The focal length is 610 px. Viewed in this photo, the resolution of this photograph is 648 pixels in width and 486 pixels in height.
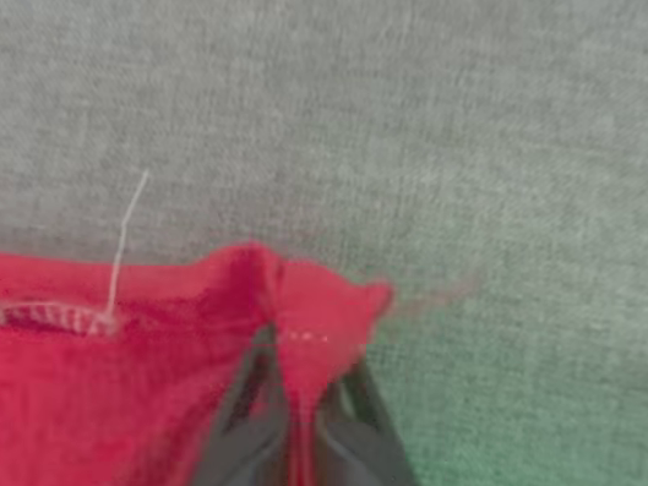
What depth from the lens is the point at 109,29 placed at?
0.118 meters

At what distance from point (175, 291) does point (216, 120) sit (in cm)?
3.6

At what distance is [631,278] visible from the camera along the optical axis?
0.377ft

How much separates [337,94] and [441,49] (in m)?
0.023

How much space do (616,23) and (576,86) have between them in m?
0.017

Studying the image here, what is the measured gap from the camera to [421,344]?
0.110 meters

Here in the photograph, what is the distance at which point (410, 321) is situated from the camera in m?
0.111

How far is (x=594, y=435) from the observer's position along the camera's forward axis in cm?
11.0

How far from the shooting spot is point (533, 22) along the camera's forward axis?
4.82 inches

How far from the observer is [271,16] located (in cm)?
12.0

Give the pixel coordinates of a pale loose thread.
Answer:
(114,278)

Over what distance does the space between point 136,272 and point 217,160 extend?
28 millimetres

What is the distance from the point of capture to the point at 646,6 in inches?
4.90

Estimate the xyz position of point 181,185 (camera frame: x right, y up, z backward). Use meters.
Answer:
(-0.027, 0.011, -0.113)

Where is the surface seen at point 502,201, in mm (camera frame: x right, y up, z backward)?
(34, 8, -116)
